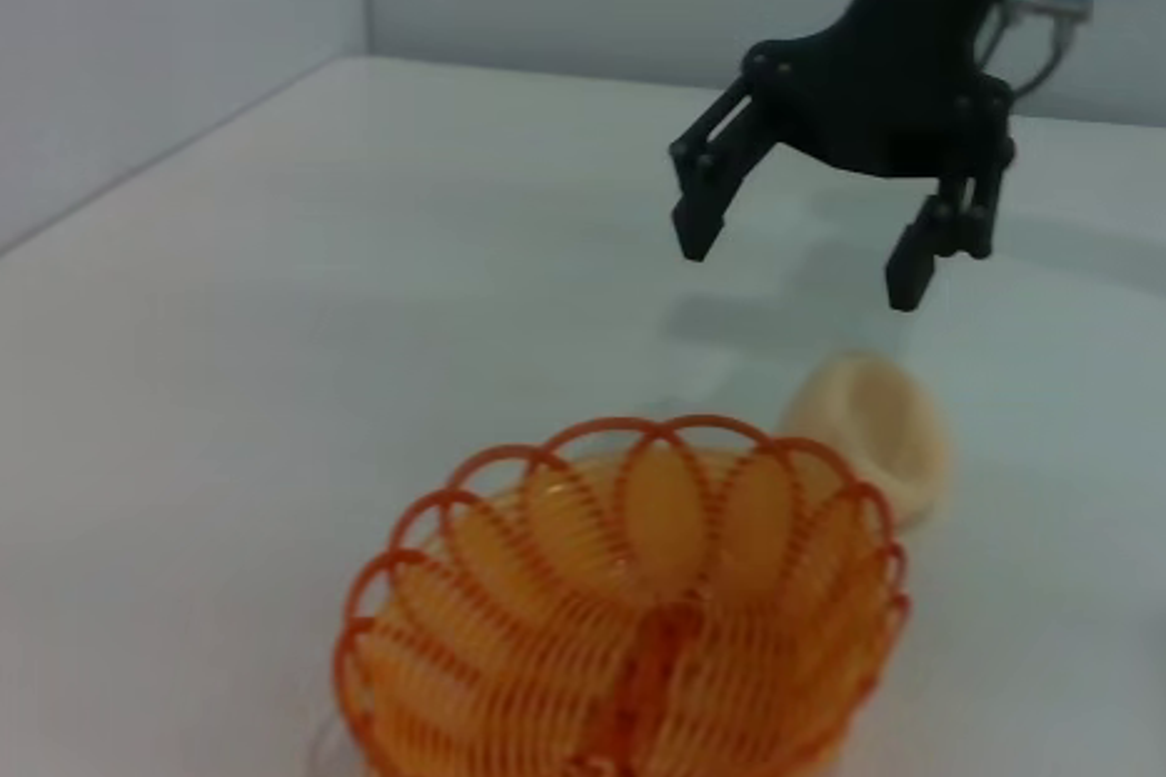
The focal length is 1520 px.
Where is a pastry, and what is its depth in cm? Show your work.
Position in the image: (877, 438)
Opposite edges: (813, 375), (945, 485)
Size in the image = sqrt((945 - 813)^2 + (485 - 375)^2) = 172 px
Physical size: about 5.7 cm
Distance = focal length * physical size / size in the image = 1520 * 5.7 / 172 = 50.4 cm
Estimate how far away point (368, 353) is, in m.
0.60
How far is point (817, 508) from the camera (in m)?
0.45
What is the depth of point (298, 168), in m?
0.78
